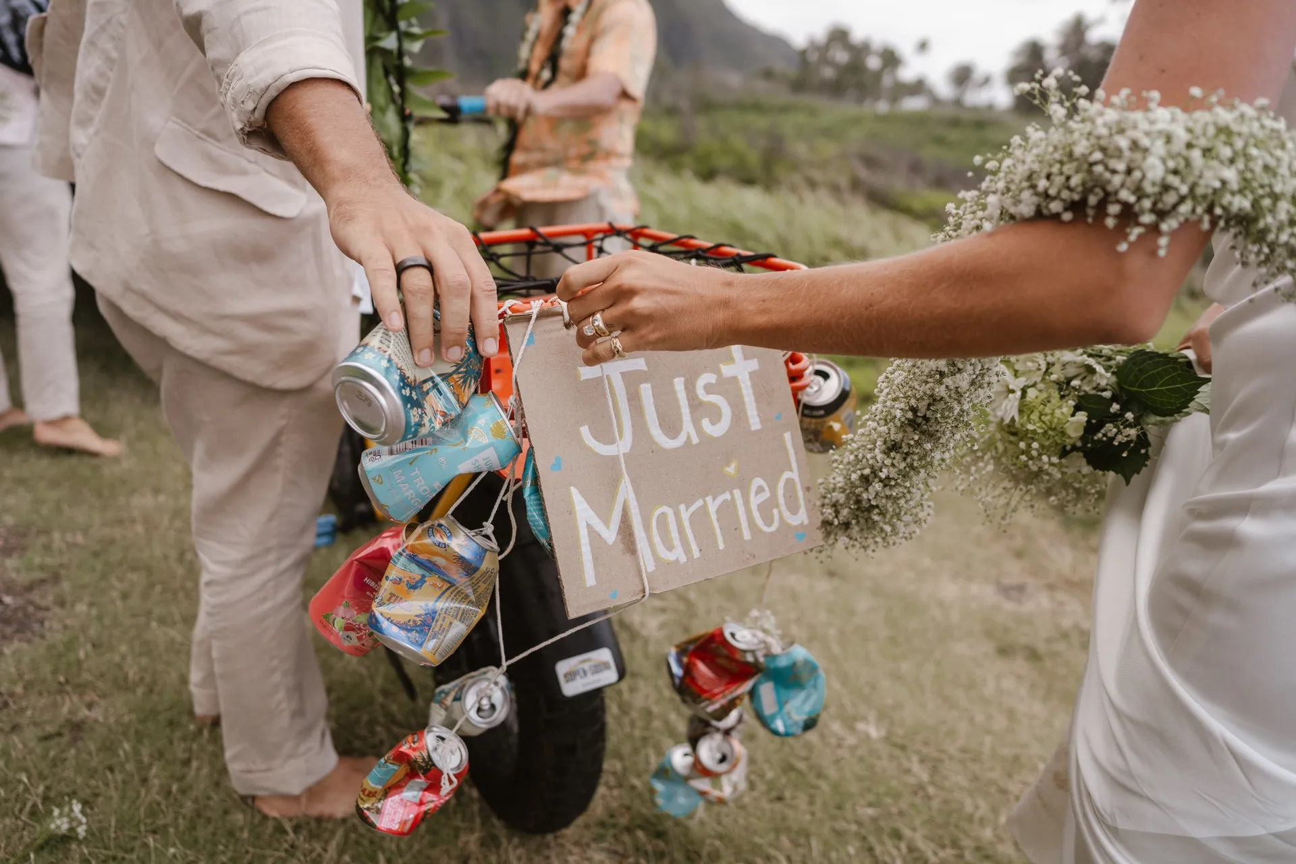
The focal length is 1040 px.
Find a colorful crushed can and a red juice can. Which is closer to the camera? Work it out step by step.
Colorful crushed can: pixel (438, 459), depth ≈ 82.4 cm
Red juice can: pixel (354, 595), depth ≈ 94.8 cm
Compare the depths: 82.4 < 94.8
Closer: colorful crushed can
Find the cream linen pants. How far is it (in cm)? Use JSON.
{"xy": [250, 557], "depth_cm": 117.7}
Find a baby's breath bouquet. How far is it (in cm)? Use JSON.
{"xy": [1074, 424], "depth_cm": 103.1}
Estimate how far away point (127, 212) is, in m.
1.05
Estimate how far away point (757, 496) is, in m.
0.97
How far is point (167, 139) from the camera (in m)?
1.01
